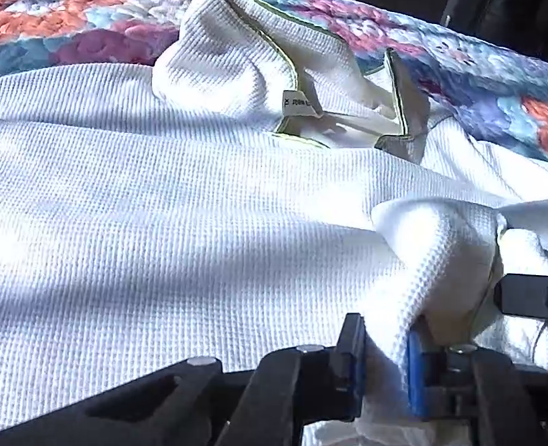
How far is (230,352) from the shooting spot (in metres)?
0.175

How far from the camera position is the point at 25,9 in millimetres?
372

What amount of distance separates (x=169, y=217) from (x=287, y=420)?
0.153m

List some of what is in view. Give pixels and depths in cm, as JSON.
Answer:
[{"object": "green-edged collar", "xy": [303, 63], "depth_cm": 32.2}, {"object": "floral quilt", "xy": [42, 4], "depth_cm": 38.3}, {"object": "white waffle-knit shirt", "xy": [109, 211], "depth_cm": 21.2}]

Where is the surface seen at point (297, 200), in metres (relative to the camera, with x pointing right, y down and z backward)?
(0.011, -0.011, -0.244)

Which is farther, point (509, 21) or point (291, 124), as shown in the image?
point (509, 21)

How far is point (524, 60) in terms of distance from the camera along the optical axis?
587mm

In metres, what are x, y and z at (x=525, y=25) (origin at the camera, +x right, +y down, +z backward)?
(0.462, -0.380, -0.804)

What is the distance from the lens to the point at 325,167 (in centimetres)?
25.7

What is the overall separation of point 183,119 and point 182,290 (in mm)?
124

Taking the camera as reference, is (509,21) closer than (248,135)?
No

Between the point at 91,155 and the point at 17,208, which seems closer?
the point at 17,208

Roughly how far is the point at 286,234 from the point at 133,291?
0.073m

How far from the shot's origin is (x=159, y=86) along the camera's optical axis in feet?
1.003

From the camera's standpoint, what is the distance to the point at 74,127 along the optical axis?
0.795ft

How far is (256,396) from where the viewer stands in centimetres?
8.3

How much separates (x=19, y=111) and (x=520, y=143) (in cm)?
37.6

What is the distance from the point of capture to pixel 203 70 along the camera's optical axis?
0.302 meters
